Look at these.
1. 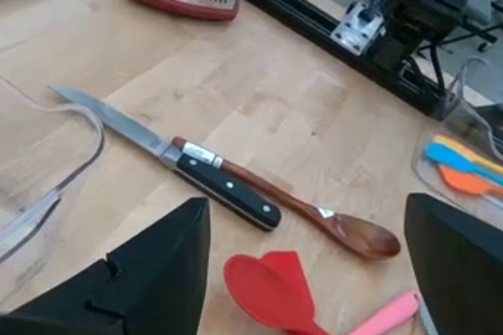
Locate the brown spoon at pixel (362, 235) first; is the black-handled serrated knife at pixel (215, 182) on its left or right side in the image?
left
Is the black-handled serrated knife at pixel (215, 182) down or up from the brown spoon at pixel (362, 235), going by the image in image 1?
up
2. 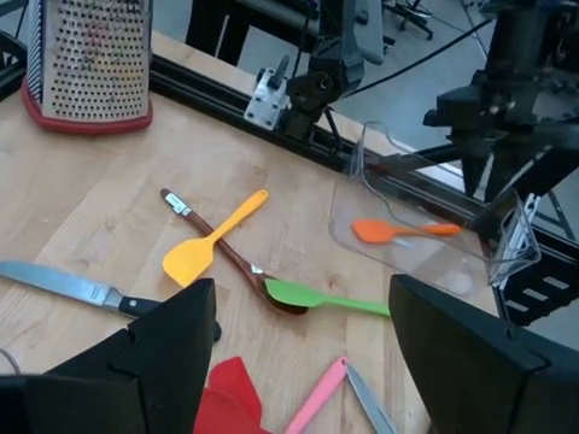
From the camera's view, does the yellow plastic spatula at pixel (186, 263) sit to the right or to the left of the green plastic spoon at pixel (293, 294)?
left
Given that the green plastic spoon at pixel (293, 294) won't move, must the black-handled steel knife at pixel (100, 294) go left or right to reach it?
right
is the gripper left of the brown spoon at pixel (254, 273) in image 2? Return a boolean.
false
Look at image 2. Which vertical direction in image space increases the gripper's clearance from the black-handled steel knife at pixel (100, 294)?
up
